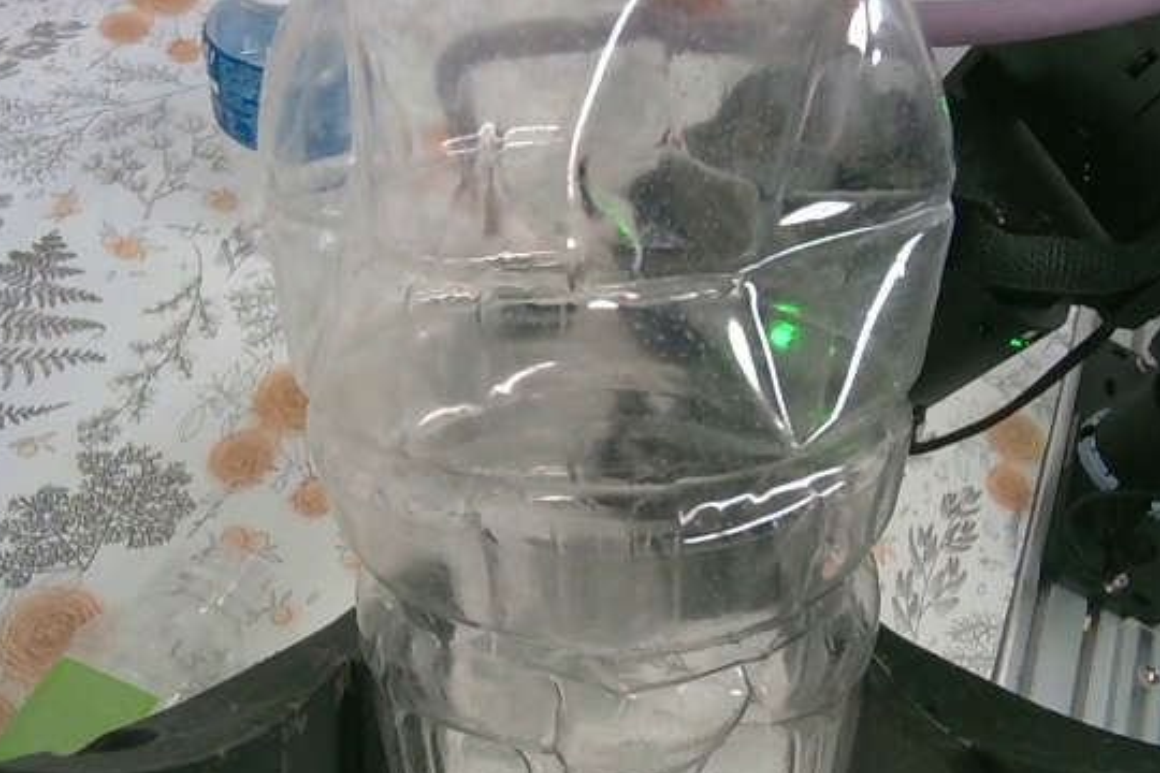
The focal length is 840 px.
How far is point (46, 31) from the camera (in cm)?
50.6
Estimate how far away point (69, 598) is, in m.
0.348
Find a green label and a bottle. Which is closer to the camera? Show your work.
Green label: at (76, 703), depth ≈ 27.7 cm
Bottle: at (172, 643), depth ≈ 34.1 cm
Depths: 27.7 < 34.1
Answer: green label
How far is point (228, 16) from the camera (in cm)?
35.7
